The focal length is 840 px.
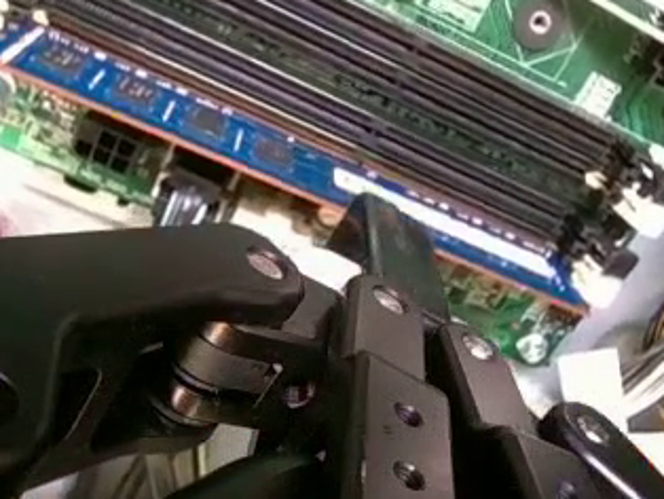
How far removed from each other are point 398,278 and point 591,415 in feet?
0.122

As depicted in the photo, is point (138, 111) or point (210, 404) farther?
point (138, 111)

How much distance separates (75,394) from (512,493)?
50mm

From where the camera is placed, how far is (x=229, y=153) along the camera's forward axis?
0.166 metres

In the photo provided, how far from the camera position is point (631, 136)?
198 mm

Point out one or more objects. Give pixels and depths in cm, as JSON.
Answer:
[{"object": "ram", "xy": [265, 144], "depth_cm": 17.5}]

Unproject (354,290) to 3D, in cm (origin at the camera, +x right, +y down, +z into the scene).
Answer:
(0.3, 0.6, 12.4)

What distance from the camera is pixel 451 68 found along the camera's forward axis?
0.187 meters

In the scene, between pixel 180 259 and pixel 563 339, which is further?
pixel 563 339

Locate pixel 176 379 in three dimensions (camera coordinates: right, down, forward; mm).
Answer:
(-19, 16, 104)

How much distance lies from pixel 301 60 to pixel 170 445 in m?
0.107

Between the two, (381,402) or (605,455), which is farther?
(605,455)

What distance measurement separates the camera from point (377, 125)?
0.630 feet

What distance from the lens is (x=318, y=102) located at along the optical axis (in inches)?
7.49

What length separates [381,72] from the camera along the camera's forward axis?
0.612 feet

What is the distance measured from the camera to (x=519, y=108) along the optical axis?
0.190 meters

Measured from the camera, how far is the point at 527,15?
0.186 m

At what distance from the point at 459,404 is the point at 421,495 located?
0.032 metres
